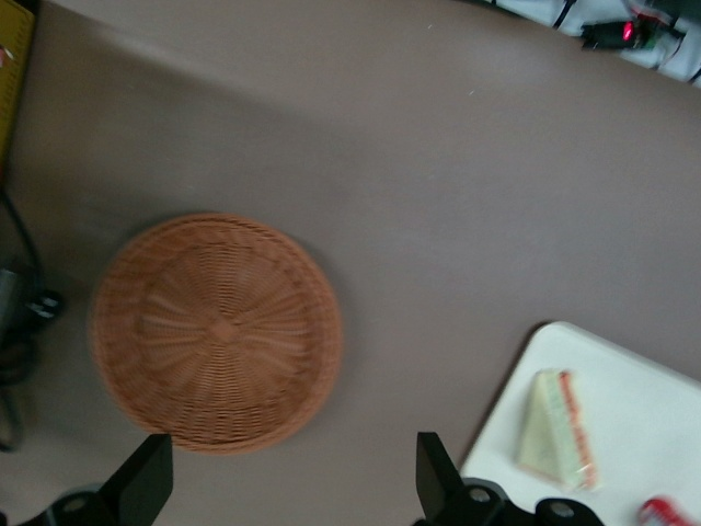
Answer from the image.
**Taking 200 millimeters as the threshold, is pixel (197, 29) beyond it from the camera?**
yep

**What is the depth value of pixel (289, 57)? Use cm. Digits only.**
50.5

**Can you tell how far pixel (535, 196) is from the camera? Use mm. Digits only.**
538

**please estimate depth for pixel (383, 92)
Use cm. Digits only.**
51.5

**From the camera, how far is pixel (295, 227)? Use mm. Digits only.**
531

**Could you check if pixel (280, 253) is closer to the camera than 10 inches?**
nope

